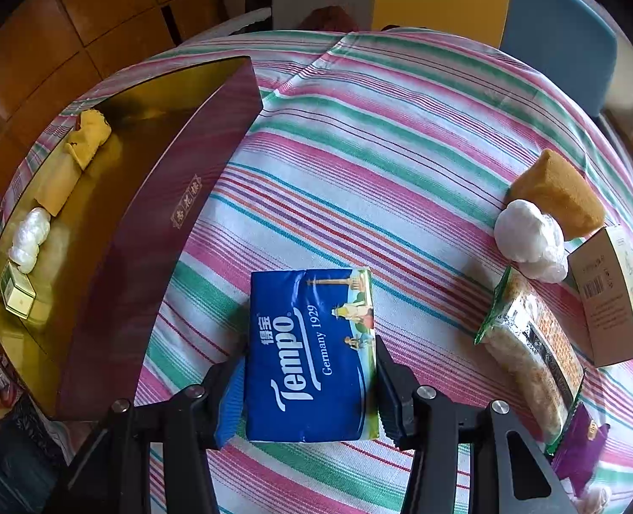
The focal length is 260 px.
Q: In this picture, how far from the camera is the blue Tempo tissue pack seen at (311, 354)? Answer in millimeters.
A: 95
Q: Please report the distance between the lens and the point at (329, 322). Answer in millimeters.
A: 101
Q: Camera-to-point at (469, 110) range? Answer in millimeters.
A: 206
Q: I want to know how far the point at (297, 334) is from the camera. Answer in millimeters.
A: 99
Q: Judging from the image, how far is the white plastic wad seen at (530, 241) from the striped cloth seen at (375, 146)? Answer in millimeters.
A: 127
